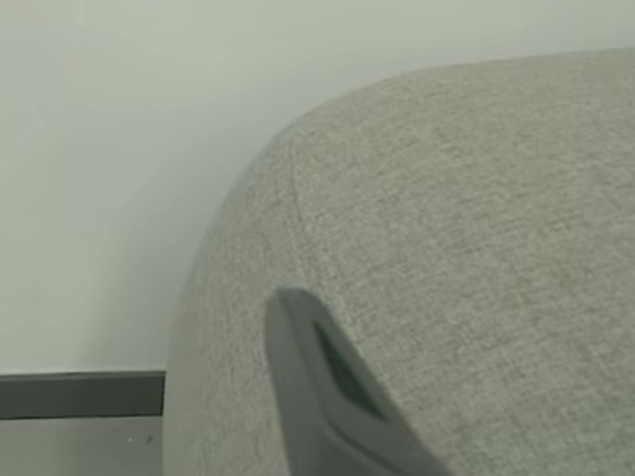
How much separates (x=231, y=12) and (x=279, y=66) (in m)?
0.038

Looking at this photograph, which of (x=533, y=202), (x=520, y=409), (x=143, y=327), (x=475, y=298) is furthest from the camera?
(x=143, y=327)

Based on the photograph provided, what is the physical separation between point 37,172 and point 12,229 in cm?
4.4

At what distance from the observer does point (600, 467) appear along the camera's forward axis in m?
0.157

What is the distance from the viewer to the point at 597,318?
183mm

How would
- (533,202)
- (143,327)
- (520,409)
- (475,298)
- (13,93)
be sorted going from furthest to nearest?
1. (143,327)
2. (13,93)
3. (533,202)
4. (475,298)
5. (520,409)

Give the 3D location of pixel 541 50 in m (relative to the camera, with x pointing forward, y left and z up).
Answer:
(0.433, -0.101, 0.088)

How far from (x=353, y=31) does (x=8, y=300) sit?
254mm

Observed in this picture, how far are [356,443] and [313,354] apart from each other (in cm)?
1.4

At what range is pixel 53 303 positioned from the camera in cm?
48.1

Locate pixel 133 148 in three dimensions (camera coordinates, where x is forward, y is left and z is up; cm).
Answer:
(42.3, 9.5, 4.9)

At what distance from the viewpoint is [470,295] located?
0.635ft

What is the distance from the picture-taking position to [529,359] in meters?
0.177

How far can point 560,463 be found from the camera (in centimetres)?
15.9

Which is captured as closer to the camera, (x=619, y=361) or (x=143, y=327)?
(x=619, y=361)

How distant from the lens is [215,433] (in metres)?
0.230

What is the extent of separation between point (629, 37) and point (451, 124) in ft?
0.722

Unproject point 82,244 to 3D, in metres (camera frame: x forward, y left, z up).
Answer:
(0.457, 0.134, -0.003)

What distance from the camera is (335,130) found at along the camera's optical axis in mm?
270

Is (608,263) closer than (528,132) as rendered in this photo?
Yes

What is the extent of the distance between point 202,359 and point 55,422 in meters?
0.343

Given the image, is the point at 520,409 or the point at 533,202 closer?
the point at 520,409

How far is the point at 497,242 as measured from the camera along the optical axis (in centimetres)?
20.5
